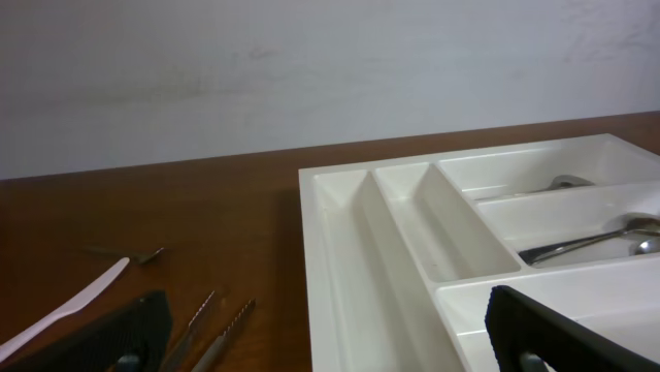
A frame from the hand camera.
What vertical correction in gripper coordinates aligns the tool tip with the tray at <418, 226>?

Down: 14.5cm.

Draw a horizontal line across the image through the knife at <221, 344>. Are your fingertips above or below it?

Above.

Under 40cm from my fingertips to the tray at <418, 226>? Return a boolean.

True

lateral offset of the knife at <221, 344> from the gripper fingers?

Left: 9.1cm.

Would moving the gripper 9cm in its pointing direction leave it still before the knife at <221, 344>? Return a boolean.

True

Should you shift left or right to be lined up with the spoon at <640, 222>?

Right.

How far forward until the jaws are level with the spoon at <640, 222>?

23.9cm.

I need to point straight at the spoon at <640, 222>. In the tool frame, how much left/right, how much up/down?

Right: 33.9cm, then down: 12.2cm.

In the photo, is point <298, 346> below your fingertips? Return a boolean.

True.

